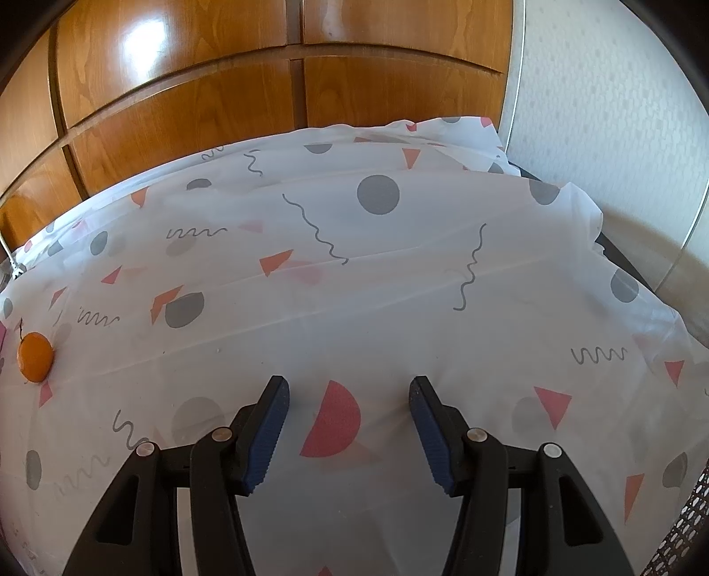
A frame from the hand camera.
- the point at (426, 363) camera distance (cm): 13.2
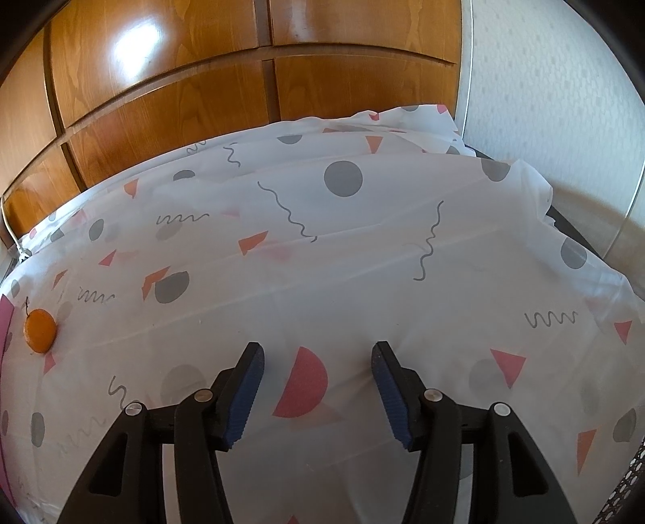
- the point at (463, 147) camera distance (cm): 28.7
